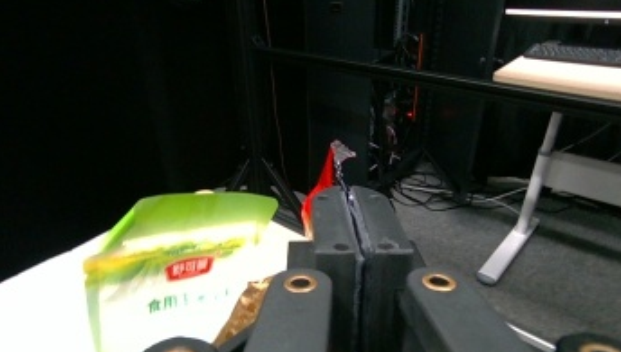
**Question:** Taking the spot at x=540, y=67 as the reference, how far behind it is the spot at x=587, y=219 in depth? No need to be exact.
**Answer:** 24 in.

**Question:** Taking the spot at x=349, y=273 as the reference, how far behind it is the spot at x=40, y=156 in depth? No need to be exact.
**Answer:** 38 in.

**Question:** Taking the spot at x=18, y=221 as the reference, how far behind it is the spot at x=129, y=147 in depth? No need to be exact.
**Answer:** 7 in.

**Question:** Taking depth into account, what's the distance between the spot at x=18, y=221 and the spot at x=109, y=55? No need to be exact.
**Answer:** 20 in.

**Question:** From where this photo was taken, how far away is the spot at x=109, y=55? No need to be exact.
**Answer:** 44 in.

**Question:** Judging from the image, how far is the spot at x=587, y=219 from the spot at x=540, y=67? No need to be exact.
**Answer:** 39 in.

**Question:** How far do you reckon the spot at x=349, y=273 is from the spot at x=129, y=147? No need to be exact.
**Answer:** 51 in.

